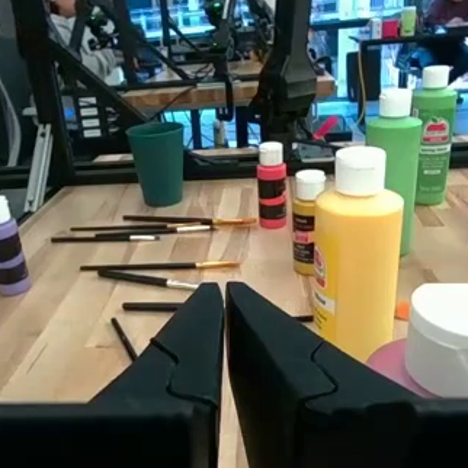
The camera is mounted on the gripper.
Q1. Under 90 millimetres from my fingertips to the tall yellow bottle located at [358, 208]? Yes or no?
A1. no

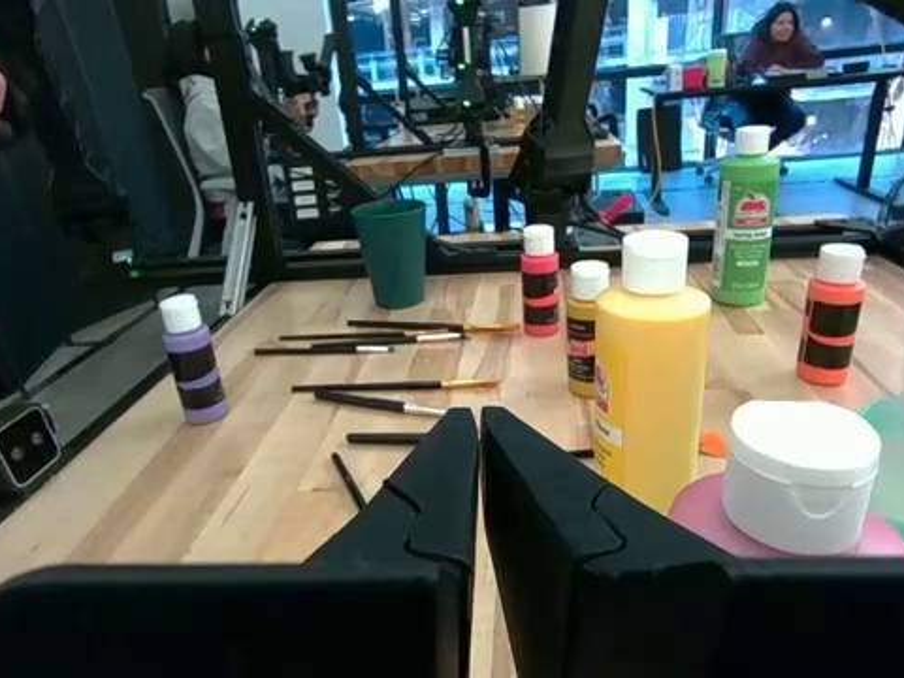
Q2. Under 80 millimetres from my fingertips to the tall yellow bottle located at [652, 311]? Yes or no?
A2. no

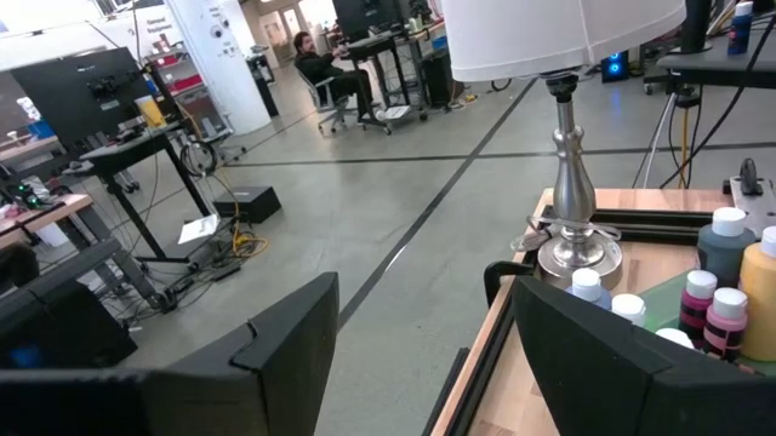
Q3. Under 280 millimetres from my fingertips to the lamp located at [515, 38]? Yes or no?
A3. no

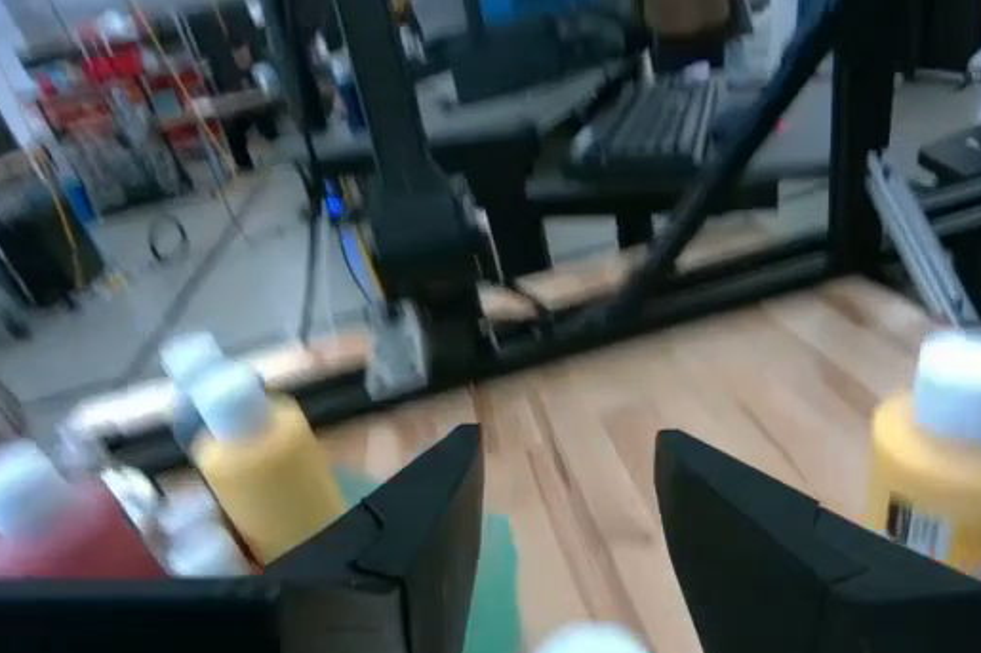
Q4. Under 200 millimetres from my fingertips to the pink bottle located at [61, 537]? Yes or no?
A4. no

